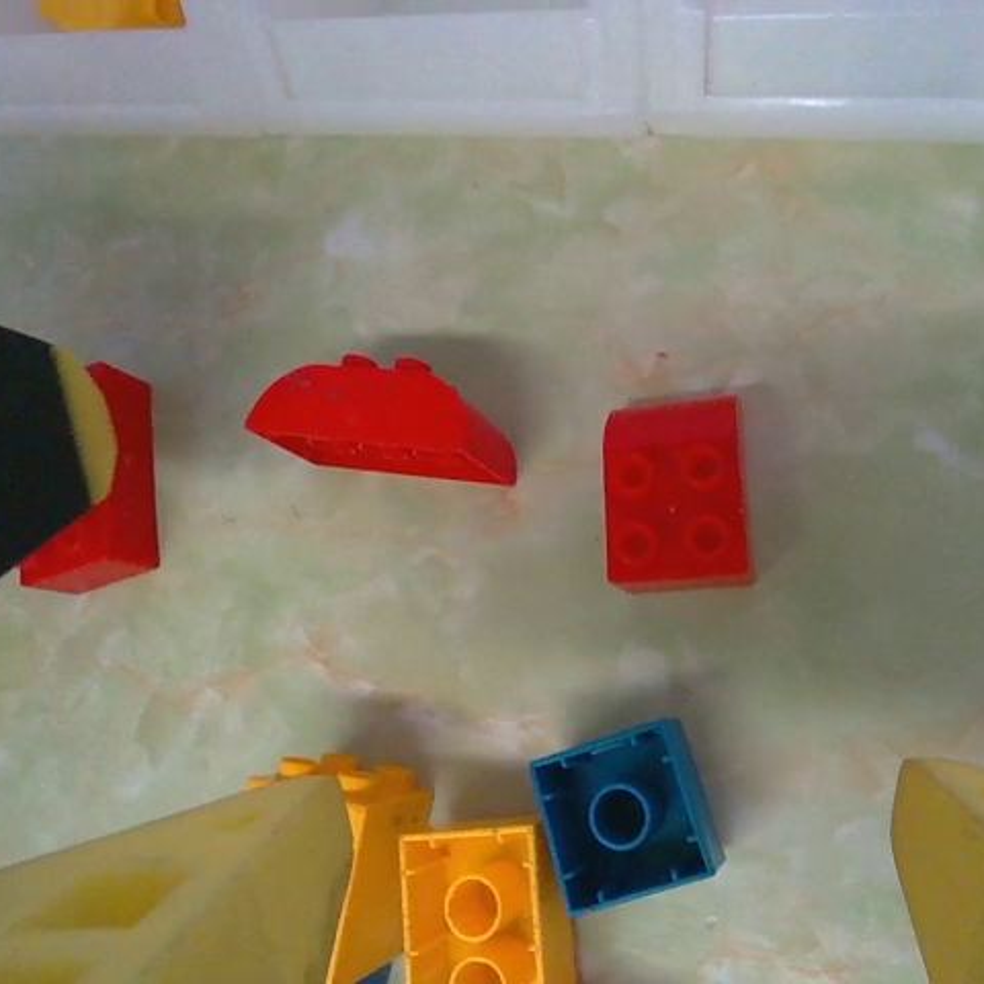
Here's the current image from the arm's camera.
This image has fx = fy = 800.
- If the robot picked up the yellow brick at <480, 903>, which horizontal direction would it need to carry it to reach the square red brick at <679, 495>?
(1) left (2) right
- 2
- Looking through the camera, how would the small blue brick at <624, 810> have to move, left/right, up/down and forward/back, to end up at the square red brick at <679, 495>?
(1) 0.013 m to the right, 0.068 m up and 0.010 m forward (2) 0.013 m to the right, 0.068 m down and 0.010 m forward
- 1
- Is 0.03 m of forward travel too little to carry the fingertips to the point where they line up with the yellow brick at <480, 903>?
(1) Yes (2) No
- 1
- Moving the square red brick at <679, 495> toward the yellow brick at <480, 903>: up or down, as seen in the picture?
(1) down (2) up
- 1
